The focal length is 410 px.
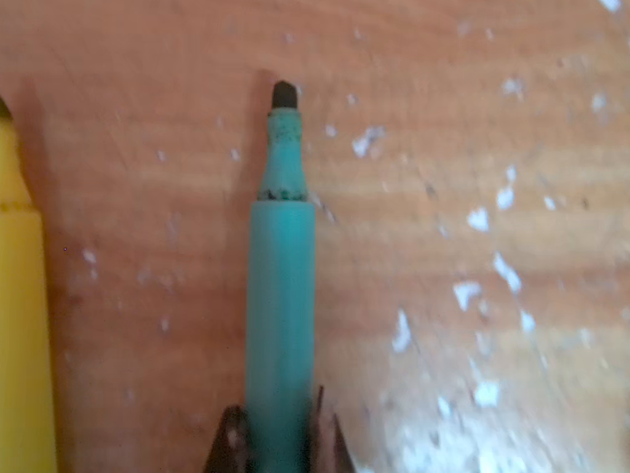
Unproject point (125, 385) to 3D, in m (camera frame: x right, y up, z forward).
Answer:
(-0.046, -0.033, 0.099)

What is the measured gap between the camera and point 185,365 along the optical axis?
10.0 centimetres

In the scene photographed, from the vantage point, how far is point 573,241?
4.30 inches

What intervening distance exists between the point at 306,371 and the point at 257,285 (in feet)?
0.063

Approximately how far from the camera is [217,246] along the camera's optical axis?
0.100 metres

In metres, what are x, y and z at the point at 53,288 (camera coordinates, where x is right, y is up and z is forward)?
(-0.064, -0.012, 0.096)

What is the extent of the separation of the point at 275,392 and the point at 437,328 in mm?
43

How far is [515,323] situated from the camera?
10.9 centimetres

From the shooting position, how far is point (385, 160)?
10.4 centimetres

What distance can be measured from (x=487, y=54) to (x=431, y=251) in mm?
48

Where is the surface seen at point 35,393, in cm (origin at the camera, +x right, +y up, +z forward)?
(-6.1, -3.2, 8.8)

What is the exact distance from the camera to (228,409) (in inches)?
3.50

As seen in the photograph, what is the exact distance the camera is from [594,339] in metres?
0.111

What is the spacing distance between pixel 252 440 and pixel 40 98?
0.294 feet

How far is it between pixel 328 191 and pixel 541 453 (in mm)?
77

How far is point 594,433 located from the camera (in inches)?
4.39

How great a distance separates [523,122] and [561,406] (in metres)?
0.065

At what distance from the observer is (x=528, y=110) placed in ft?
0.351
